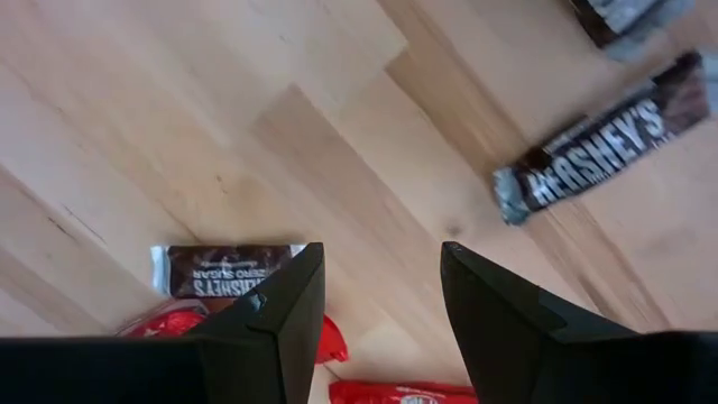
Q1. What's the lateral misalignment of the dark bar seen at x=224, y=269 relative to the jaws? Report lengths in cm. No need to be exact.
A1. 7 centimetres to the left

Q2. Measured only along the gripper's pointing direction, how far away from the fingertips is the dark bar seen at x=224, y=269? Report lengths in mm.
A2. 51 millimetres

